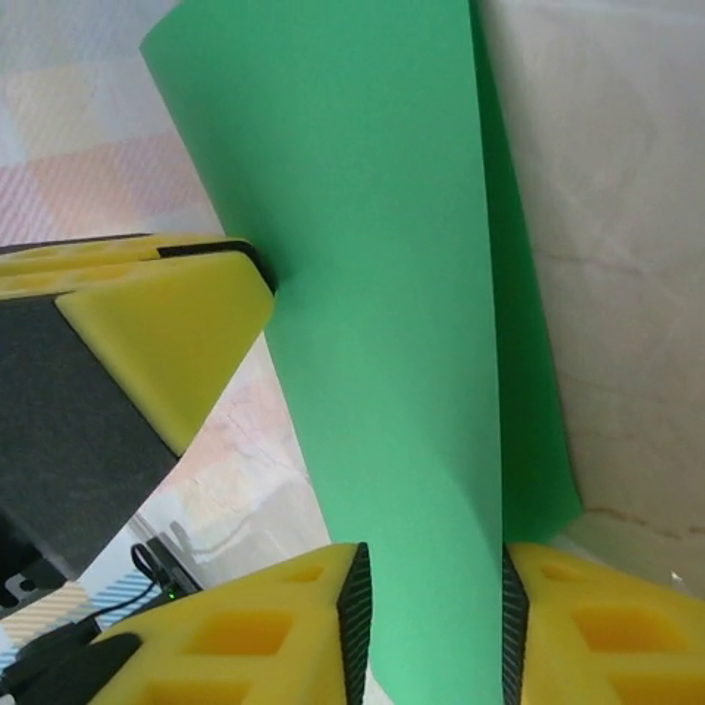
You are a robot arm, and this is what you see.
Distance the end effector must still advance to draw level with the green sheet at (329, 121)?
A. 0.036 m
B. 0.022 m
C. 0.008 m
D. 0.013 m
A. 0.036 m
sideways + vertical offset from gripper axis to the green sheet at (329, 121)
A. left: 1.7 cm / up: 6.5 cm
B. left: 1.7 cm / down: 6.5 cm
A. left: 1.7 cm / up: 6.5 cm
